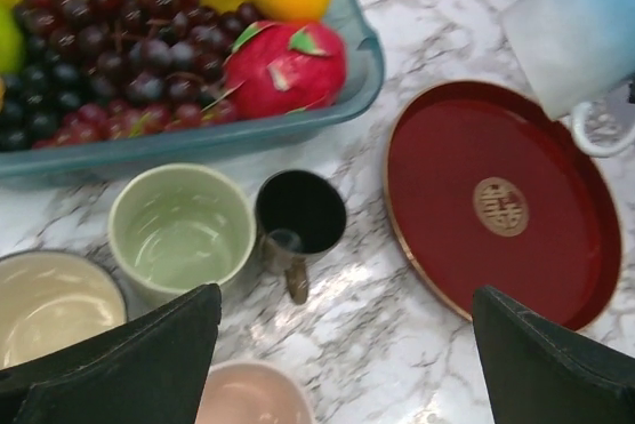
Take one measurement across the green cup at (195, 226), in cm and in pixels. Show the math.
Actual size ≈ 8.6 cm
Edge pixels: (111, 250), (251, 211)
Size in pixels = sqrt((251 - 111)^2 + (250 - 211)^2) = 145 px
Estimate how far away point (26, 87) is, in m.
0.314
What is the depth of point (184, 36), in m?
0.334
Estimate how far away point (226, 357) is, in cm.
34.5
